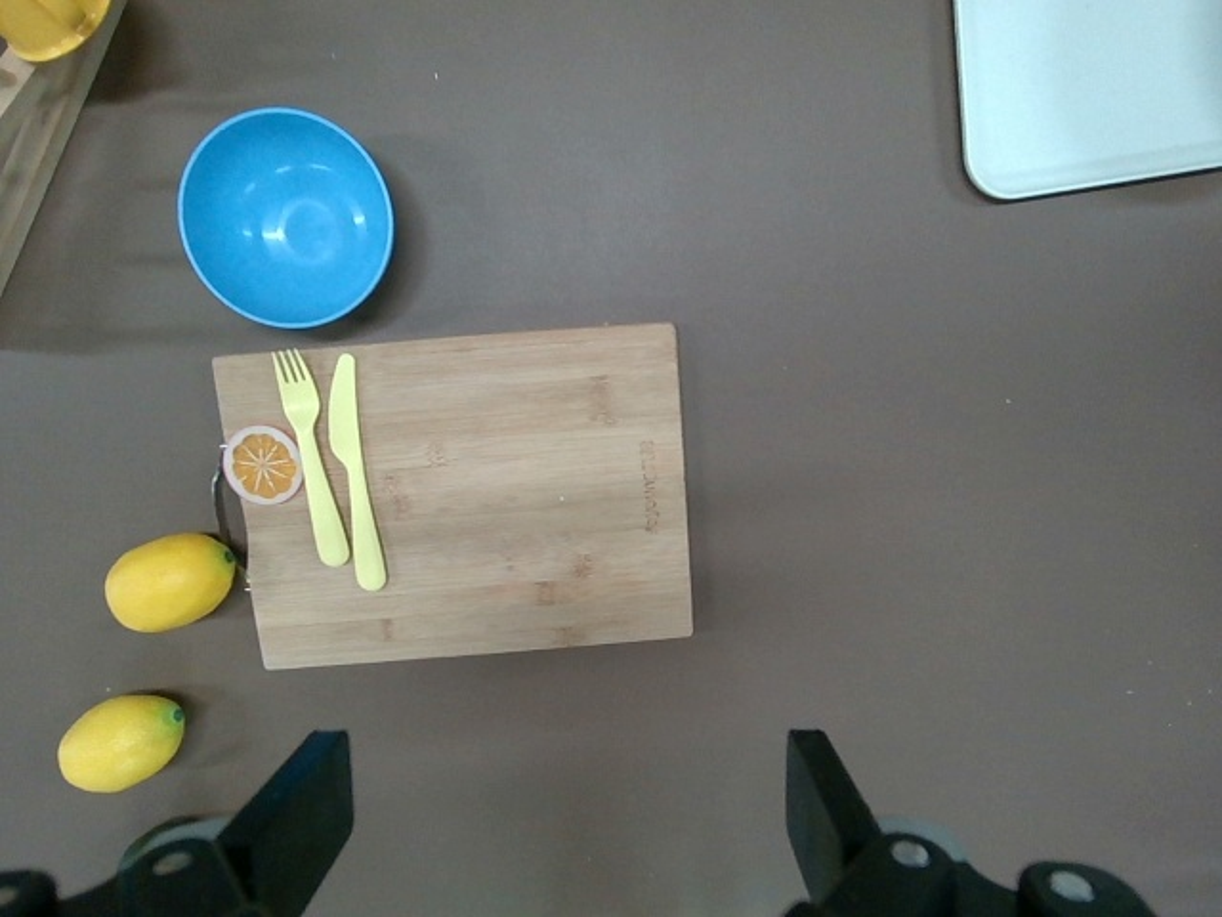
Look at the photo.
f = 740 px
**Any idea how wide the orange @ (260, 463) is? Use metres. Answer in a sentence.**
The estimated width of the orange @ (260, 463) is 0.055 m.

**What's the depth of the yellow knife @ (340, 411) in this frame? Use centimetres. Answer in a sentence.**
Looking through the camera, the yellow knife @ (340, 411) is about 52.4 cm away.

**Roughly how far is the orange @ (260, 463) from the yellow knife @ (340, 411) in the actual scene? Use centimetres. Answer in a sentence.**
Taking depth into account, the orange @ (260, 463) and the yellow knife @ (340, 411) are 7.0 cm apart.

